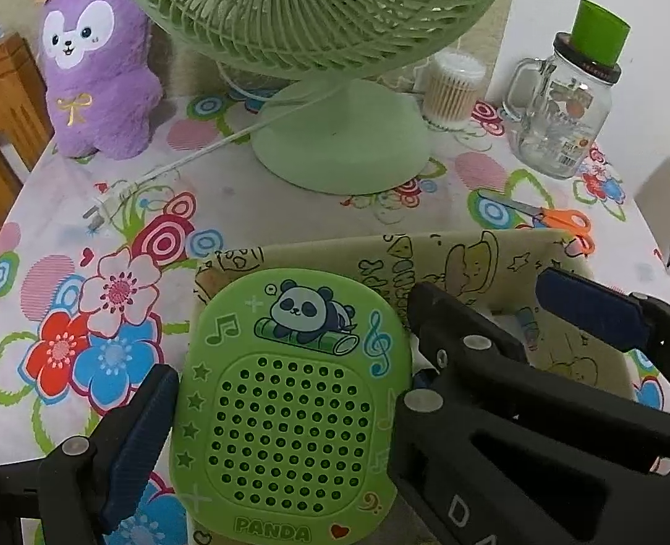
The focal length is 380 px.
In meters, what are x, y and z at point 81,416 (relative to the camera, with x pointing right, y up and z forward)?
(-0.167, -0.099, 0.200)

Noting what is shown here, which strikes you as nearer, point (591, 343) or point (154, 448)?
point (154, 448)

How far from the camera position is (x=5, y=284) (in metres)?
0.245

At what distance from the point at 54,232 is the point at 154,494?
25.0 cm

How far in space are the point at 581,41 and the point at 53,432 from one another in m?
0.526

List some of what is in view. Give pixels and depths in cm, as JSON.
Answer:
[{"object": "cream printed fabric box", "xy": [466, 252], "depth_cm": 17.8}, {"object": "green panda speaker", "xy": [293, 406], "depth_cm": 10.9}]

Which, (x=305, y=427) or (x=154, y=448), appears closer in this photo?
(x=154, y=448)

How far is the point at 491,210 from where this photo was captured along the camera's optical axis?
12.57 inches

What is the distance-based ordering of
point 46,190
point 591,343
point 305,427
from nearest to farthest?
point 305,427 < point 591,343 < point 46,190

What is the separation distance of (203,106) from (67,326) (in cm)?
28.2

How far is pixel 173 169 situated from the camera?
0.325 m

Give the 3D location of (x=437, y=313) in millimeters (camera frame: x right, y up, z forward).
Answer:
(30, -12, 107)

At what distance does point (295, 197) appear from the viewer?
0.313 m

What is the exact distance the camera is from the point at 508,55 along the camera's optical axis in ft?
1.247

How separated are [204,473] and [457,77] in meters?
0.377

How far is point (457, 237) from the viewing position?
17.3 centimetres

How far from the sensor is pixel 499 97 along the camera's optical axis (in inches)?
16.65

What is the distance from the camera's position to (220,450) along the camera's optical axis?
0.332 feet
